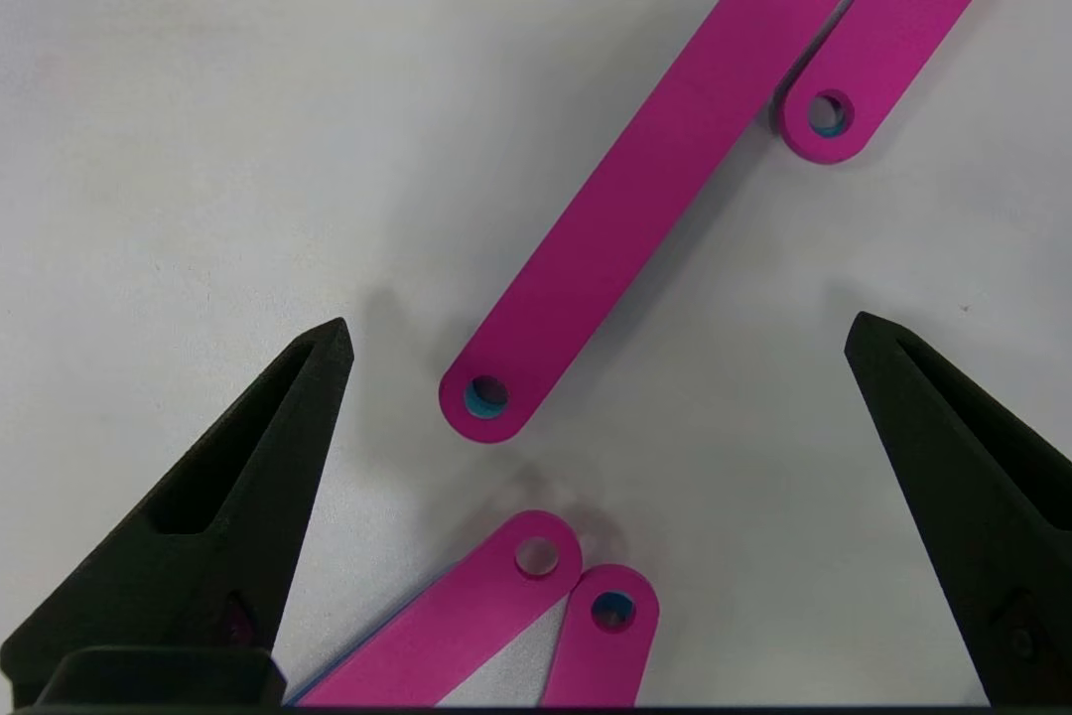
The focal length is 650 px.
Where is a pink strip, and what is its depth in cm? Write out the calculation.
Position in the image: (706, 100)
Opposite edges: (591, 174), (668, 231)
Span in the image = sqrt((668 - 591)^2 + (231 - 174)^2) = 96 px
Actual span ≈ 2.0 cm
Distance = focal length * actual span / span in the image = 650 * 2.0 / 96 = 13.5 cm
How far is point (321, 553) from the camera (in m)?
0.149
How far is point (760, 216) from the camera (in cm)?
14.6
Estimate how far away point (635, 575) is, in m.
0.140
